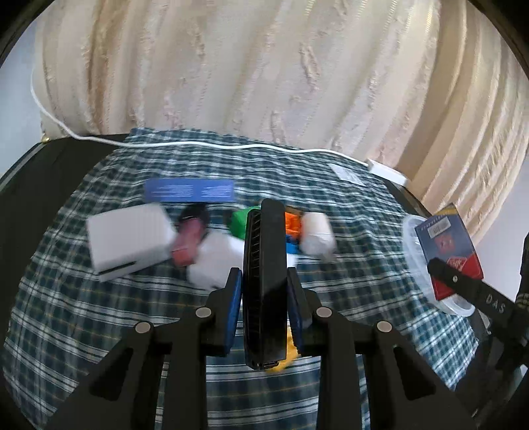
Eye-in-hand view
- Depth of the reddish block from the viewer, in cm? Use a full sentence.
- Along the camera's viewing axis, the reddish block is 16.3 centimeters out.
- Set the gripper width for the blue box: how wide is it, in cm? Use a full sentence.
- The true width of the blue box is 2.6 centimeters.
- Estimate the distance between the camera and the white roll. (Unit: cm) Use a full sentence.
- Measured from the camera, the white roll is 21.1 centimeters away.
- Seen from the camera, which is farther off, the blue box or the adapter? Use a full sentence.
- Of the two, the blue box and the adapter, the farther is the adapter.
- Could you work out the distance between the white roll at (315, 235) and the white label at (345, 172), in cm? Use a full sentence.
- The distance separating the white roll and the white label is roughly 32.2 centimeters.
